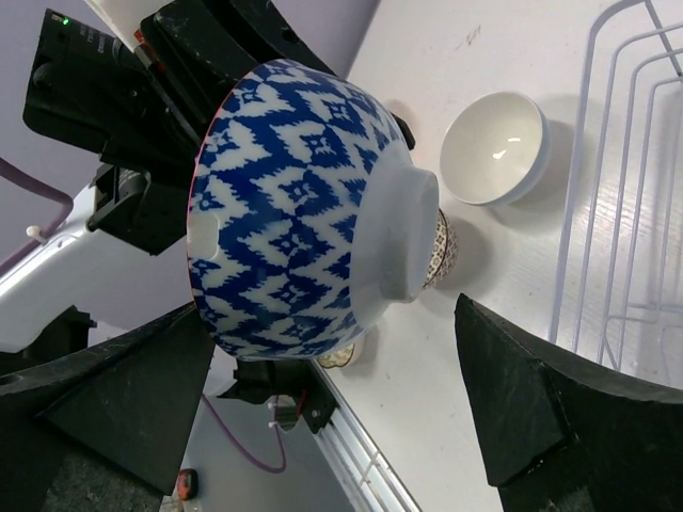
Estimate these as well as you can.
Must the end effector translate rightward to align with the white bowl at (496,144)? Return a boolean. true
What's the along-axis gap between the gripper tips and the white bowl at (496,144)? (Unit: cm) around 30.7 cm
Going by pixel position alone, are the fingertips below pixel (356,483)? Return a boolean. false
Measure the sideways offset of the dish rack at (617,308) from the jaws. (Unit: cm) right: 23.9 cm
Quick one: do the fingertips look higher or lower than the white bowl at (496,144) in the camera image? lower
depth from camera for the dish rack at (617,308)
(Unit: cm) around 36.5 cm
